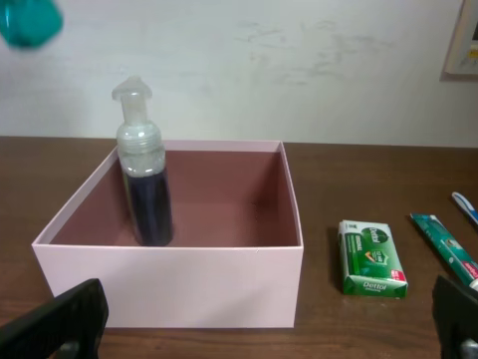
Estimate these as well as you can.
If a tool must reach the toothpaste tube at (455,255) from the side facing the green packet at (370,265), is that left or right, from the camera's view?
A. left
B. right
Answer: A
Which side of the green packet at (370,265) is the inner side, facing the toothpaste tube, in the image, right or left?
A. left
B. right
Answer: B
